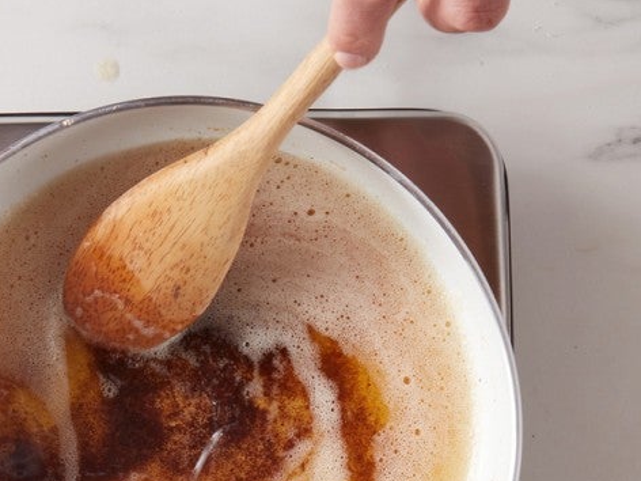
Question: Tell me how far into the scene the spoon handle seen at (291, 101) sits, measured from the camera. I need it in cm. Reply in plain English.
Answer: Maybe 52.0 cm.

